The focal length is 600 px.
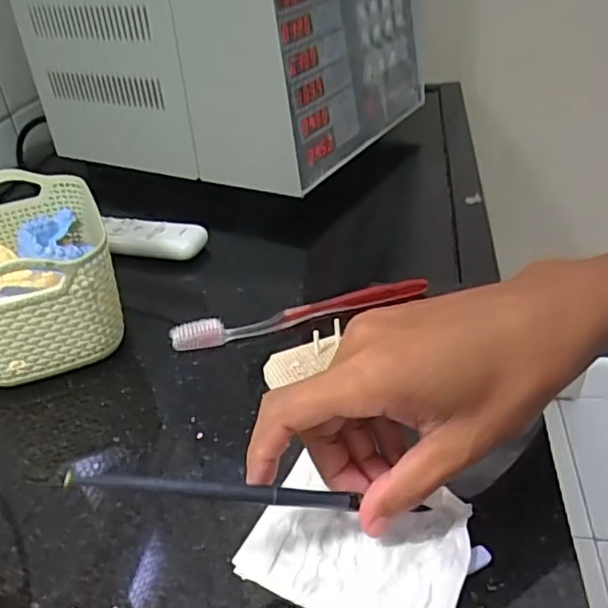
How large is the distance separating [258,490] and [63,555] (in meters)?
0.11

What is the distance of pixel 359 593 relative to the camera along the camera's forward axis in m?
0.25

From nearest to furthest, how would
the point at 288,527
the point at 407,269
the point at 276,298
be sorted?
the point at 288,527 < the point at 276,298 < the point at 407,269

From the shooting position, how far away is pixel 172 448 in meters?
0.33

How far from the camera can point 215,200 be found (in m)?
0.68

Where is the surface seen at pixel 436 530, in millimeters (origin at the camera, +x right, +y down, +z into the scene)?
(63, 108, 279)

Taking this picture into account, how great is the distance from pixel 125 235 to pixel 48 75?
247 millimetres

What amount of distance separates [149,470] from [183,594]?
82mm

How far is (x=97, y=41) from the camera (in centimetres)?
62.9

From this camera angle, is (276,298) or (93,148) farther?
(93,148)

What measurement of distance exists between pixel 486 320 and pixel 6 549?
9.92 inches

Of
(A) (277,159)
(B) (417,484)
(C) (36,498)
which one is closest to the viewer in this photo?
(B) (417,484)

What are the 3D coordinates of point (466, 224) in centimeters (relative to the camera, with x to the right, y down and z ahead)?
(16.7, -8.0, 64.1)

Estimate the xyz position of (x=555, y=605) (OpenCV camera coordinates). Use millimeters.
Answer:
(105, 126, 245)

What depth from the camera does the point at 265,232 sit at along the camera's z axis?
0.72m

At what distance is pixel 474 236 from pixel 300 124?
0.22 m

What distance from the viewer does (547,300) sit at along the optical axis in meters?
0.24

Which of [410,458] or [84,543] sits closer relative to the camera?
[410,458]

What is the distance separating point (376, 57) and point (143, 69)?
26.7 cm

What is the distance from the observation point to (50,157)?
788mm

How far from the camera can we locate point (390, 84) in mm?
745

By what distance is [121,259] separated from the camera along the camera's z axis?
1.892 ft

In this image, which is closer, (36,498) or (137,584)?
(137,584)
